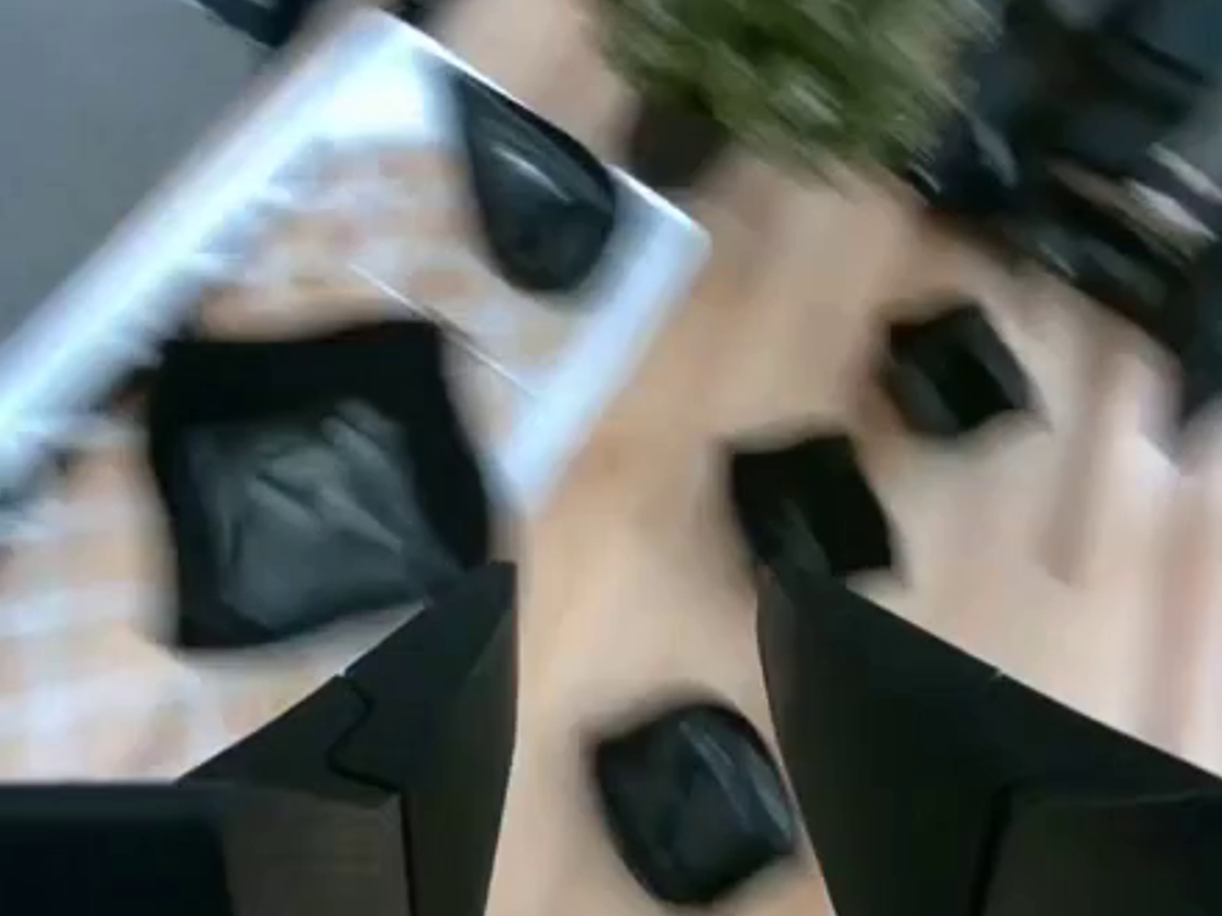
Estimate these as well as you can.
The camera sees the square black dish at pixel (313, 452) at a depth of 24 cm.
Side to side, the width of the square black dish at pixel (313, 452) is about 8 cm.
